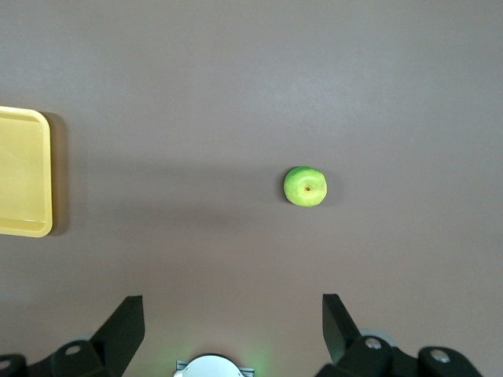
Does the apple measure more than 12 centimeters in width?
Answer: Nope
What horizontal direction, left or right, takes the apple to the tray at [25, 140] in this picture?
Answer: Left
